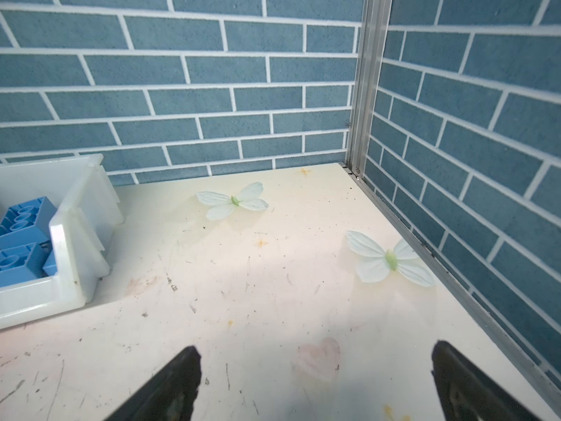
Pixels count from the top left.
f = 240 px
Q1. The white bin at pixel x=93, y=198 or the blue lego at pixel x=29, y=211 — which is the hand nearer to?
A1. The white bin.

